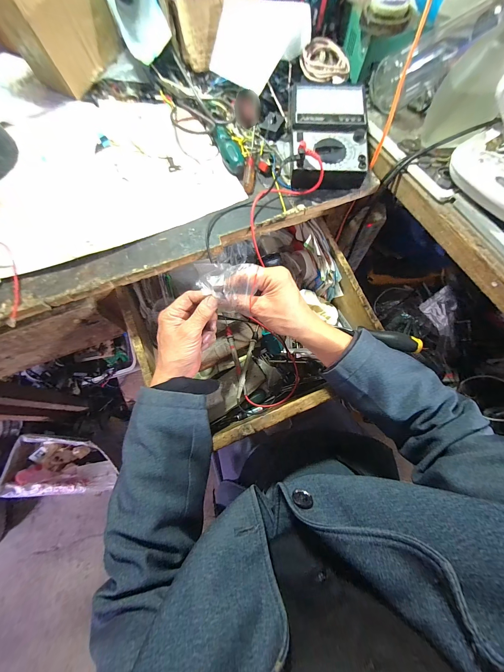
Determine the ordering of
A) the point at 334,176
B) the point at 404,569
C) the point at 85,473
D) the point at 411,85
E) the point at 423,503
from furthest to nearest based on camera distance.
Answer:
1. the point at 85,473
2. the point at 411,85
3. the point at 334,176
4. the point at 423,503
5. the point at 404,569

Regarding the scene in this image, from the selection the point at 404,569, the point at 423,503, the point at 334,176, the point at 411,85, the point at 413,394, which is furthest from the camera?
the point at 411,85

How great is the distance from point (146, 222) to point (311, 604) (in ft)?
1.601

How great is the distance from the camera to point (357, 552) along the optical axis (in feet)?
0.669

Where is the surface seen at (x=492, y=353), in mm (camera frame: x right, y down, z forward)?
(577, 42, 597)

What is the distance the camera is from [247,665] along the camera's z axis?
19.4 cm

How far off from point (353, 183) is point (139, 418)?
44.9 centimetres

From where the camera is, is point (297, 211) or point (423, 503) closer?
point (423, 503)

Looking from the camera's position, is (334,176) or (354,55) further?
(354,55)

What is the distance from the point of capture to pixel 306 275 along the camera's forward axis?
0.496m

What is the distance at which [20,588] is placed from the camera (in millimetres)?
855

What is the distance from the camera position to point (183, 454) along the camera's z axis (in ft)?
1.071

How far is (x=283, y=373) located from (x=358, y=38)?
0.592 metres

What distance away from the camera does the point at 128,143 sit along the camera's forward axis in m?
0.415

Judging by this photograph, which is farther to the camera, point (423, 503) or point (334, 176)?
point (334, 176)

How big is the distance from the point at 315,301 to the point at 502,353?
48.0 cm

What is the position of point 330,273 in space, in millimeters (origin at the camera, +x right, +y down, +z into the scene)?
(145, -115, 460)

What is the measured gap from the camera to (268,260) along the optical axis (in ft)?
1.586

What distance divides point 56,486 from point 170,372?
845 mm

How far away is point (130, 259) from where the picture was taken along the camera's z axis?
34.6 centimetres

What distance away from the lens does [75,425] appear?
0.937 meters

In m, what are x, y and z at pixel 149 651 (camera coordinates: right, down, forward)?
(-0.080, 0.245, 0.193)

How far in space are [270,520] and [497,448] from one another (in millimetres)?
261
